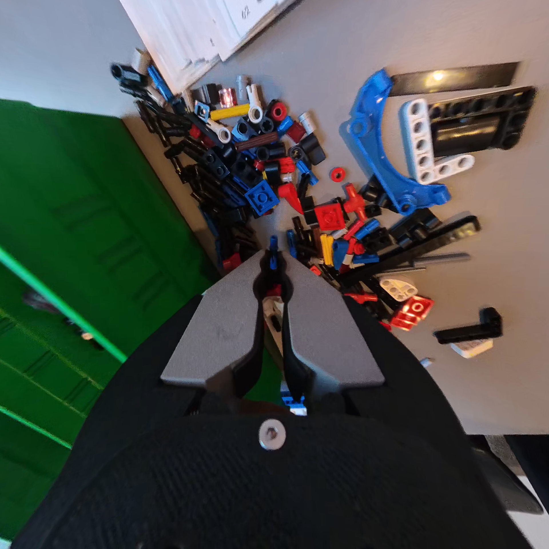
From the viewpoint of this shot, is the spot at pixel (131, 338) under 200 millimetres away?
Yes
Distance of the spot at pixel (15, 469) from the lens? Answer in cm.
Around 27.9 centimetres
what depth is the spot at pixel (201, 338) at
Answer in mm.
Around 77 millimetres
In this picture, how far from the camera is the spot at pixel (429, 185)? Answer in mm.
Around 123 millimetres
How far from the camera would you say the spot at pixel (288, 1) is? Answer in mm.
Around 90 millimetres
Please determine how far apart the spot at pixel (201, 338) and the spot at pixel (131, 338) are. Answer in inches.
Around 2.0 inches
